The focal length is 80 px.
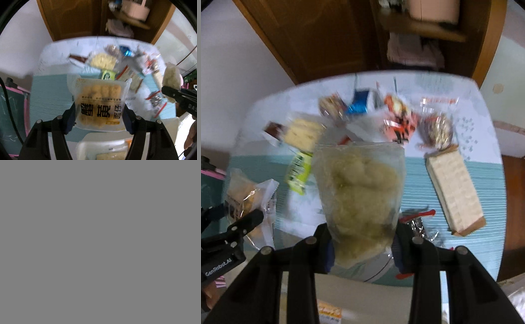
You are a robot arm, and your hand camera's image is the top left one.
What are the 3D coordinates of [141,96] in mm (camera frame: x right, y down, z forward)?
(152, 45, 229)

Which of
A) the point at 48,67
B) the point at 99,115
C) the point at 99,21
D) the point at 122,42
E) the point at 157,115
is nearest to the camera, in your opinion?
the point at 99,115

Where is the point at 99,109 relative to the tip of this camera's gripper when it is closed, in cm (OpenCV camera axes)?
(0.2, -0.1, -3.5)

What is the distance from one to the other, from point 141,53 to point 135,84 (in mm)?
112

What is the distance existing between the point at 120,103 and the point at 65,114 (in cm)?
7.1

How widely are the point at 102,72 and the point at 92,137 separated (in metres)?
0.209

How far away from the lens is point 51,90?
9.07 inches

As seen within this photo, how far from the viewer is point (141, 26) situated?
1.202 feet

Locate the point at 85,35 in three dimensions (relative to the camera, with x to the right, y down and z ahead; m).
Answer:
(-0.212, -0.798, 1.055)

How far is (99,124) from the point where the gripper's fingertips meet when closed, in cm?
4.2

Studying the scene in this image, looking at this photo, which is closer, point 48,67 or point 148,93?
point 148,93

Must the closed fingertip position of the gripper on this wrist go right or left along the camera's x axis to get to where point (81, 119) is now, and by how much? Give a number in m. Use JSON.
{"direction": "left", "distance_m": 0.023}

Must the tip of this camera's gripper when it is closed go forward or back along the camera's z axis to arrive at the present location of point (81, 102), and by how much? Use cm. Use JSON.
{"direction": "back", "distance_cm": 3.3}

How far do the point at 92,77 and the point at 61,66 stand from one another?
0.431 feet

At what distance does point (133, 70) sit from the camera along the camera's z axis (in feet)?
0.858

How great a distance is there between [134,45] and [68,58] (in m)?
0.313

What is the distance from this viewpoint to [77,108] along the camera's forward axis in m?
0.097

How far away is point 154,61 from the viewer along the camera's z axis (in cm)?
24.2

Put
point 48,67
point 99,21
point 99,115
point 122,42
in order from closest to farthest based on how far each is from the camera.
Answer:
point 99,115, point 48,67, point 122,42, point 99,21

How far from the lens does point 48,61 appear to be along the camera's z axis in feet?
0.884

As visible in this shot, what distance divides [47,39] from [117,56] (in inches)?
48.82

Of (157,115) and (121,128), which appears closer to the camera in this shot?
(121,128)

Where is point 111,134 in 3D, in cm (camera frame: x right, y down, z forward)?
(3.7, 14.4, 17.6)

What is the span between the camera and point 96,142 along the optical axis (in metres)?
0.118

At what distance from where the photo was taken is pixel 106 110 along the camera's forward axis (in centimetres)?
9.5

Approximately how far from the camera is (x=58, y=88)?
23.4 centimetres

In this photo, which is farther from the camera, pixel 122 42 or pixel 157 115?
pixel 122 42
